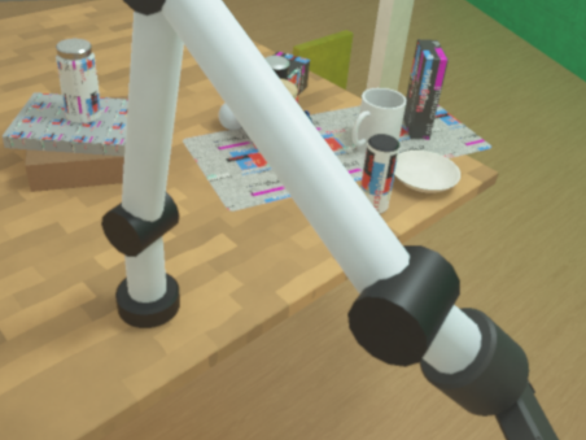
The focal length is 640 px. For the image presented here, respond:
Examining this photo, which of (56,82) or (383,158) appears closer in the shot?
(383,158)

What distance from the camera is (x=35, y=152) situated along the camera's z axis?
3.532ft

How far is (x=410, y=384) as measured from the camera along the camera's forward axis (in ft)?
6.550

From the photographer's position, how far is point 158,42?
23.80 inches

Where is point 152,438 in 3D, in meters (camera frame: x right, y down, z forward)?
(-0.387, 0.600, 1.802)

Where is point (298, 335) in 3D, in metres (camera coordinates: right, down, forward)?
(0.020, 0.378, 2.121)

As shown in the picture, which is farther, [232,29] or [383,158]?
[383,158]

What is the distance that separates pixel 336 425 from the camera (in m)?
1.870

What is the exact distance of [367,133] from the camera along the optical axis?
1218 mm

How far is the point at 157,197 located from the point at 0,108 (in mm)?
705

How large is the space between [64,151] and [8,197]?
116 mm

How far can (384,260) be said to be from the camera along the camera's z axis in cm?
48.2

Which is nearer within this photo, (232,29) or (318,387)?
(232,29)

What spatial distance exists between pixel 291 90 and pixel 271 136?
2.238ft

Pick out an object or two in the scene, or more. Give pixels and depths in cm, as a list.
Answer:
- mug (377,116): 118.7 cm
- book (65,134): 108.4 cm
- box (424,88): 123.0 cm
- jar (78,81): 105.7 cm

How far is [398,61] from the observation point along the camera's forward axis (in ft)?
9.028

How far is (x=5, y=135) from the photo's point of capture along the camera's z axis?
1068mm

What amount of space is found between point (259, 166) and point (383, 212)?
248 millimetres
